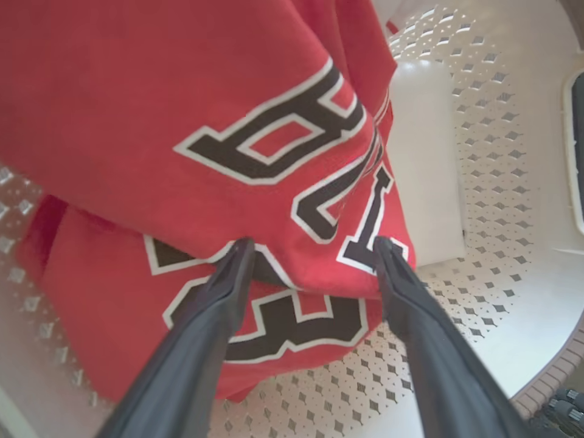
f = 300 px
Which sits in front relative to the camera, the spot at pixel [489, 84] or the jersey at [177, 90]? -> jersey at [177, 90]
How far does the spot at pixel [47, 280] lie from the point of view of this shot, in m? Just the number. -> 0.128
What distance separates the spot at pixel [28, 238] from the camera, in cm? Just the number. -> 12.2
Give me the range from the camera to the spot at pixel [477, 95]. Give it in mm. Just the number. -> 176
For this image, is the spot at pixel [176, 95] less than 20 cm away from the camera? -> yes
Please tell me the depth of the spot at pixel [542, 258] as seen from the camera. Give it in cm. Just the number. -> 18.3
